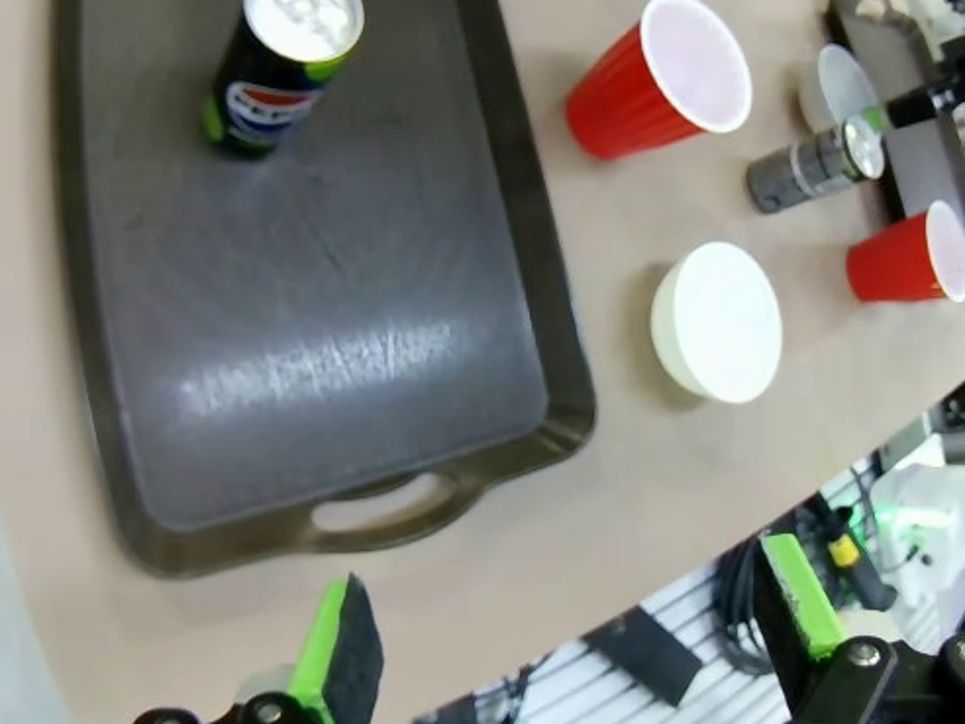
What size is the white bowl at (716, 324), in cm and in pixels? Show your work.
Real size: about 11.8 cm
Opposite edges: (716, 242), (716, 399)
Size in the image = 399 - 242 = 157 px
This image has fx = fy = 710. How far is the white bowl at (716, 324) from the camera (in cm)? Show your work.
Distance from the camera = focal length * real size / size in the image = 710 * 11.8 / 157 = 53.4 cm
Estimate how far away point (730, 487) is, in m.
0.537
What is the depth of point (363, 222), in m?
0.406
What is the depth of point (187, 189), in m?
0.349
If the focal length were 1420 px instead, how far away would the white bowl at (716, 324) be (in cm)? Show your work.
Distance from the camera = focal length * real size / size in the image = 1420 * 11.8 / 157 = 106.7 cm
